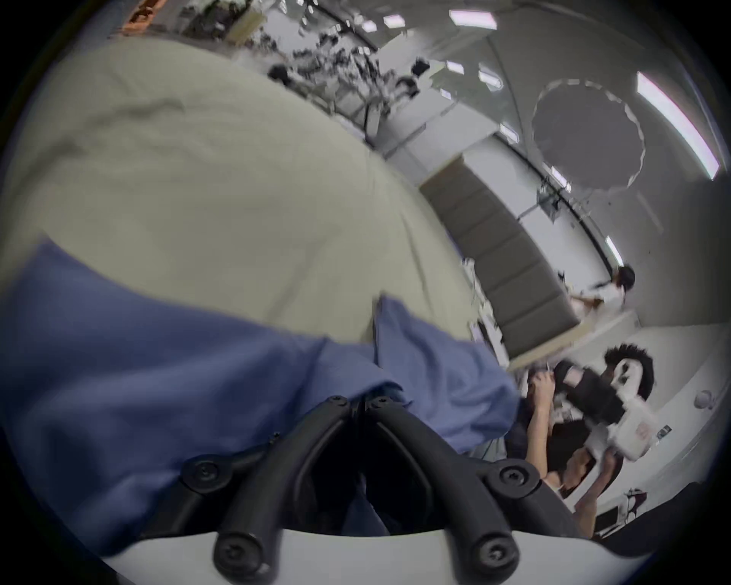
Who is nearer to the camera, the surface at (x=362, y=152) or the surface at (x=402, y=156)? the surface at (x=362, y=152)
Who is nearer to the camera, the surface at (x=425, y=203) or the surface at (x=527, y=285)? the surface at (x=527, y=285)
Who is nearer to the camera, the surface at (x=416, y=265) or the surface at (x=470, y=193)? the surface at (x=416, y=265)
For the log: distance between the surface at (x=527, y=285) and the surface at (x=402, y=156) in cm? A rough figure will do. Say it as you would aloud. two hundred ninety-eight centimetres
What distance separates the surface at (x=417, y=154) from the camera in cm? A rough figure will do. Say it as you would aloud. two hundred seventy centimetres
Using depth, how far is the surface at (x=470, y=193) from the surface at (x=417, y=154) in cm? A rough figure will do. Say it as you would aloud. two hundred twenty-eight centimetres
